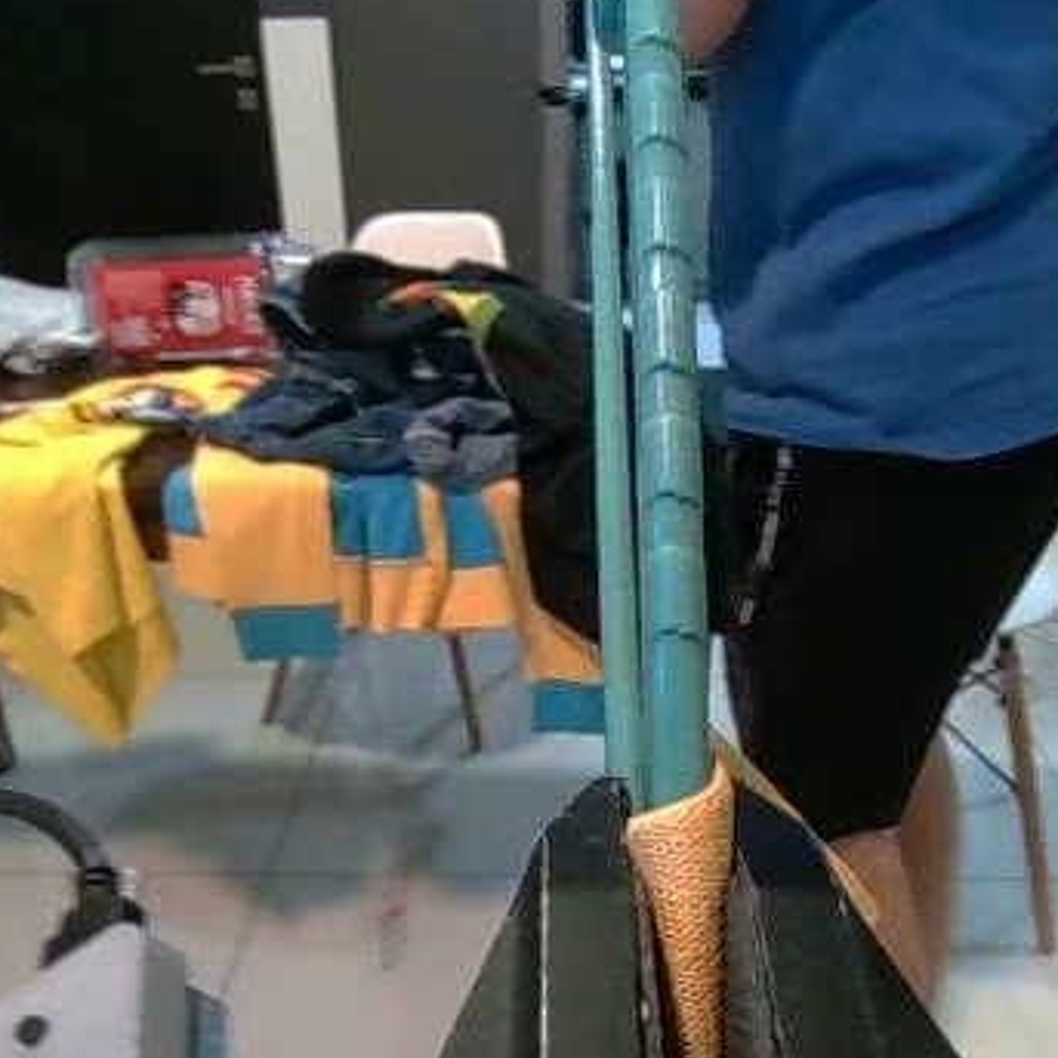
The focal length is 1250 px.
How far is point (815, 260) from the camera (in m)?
0.710
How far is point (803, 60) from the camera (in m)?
0.673
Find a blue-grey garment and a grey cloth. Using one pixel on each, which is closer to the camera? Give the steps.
Blue-grey garment: pixel (957, 177), depth ~ 66.5 cm
Grey cloth: pixel (454, 439), depth ~ 97.6 cm
Compare the depths: 66.5 < 97.6
Answer: blue-grey garment
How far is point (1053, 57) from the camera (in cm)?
63.4
